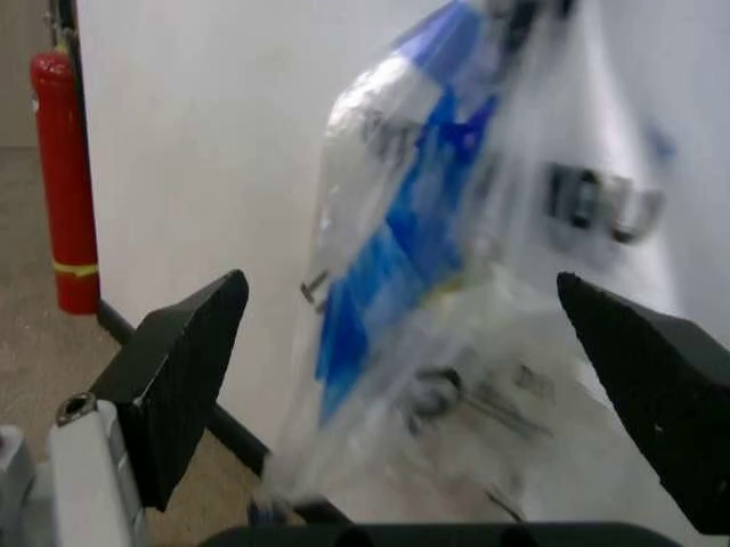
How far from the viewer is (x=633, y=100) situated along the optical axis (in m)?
0.252

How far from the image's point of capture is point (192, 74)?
0.562 meters

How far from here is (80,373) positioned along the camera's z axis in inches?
29.83

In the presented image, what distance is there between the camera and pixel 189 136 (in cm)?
59.3

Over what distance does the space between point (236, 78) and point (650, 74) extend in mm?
466

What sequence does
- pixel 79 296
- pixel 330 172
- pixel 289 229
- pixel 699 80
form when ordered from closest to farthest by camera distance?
pixel 699 80 → pixel 330 172 → pixel 289 229 → pixel 79 296

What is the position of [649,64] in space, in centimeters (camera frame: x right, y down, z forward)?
(19.7, -10.9, 24.9)

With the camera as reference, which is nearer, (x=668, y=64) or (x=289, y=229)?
(x=668, y=64)

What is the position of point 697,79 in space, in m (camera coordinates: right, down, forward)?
(0.221, -0.098, 0.241)

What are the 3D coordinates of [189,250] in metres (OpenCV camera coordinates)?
(-0.296, -0.036, 0.646)

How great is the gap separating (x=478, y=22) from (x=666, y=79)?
0.438 feet

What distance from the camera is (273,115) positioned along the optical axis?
494mm

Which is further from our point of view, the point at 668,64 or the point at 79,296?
the point at 79,296

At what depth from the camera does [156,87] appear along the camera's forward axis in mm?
615

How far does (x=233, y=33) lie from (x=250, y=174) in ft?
0.466

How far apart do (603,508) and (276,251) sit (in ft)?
1.420

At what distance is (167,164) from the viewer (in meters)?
0.641

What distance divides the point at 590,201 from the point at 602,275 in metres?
0.042

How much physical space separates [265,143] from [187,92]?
170mm

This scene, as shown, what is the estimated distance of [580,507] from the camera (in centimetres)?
30.4

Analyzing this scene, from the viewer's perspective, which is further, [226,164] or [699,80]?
[226,164]

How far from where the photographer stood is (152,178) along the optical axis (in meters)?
0.672

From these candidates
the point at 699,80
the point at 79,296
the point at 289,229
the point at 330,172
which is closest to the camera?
the point at 699,80
